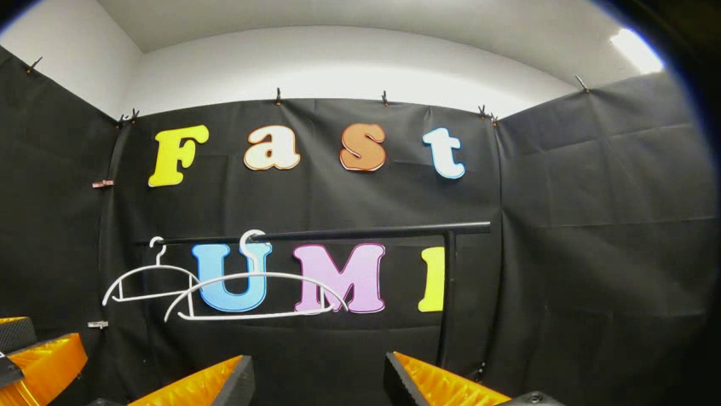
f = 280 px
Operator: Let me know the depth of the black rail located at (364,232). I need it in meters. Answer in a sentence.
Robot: Looking through the camera, the black rail located at (364,232) is about 0.44 meters away.
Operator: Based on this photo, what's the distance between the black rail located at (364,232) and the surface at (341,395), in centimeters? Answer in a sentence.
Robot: The Euclidean distance from the black rail located at (364,232) to the surface at (341,395) measures 92 centimeters.
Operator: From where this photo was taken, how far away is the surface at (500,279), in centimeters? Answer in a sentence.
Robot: The surface at (500,279) has a depth from the camera of 108 centimeters.
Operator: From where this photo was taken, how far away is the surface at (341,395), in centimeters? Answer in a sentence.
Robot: Relative to the camera, the surface at (341,395) sits at a depth of 85 centimeters.
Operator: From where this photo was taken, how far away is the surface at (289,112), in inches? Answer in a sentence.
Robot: From the lens, the surface at (289,112) is about 46 inches away.
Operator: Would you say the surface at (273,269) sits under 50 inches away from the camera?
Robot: yes
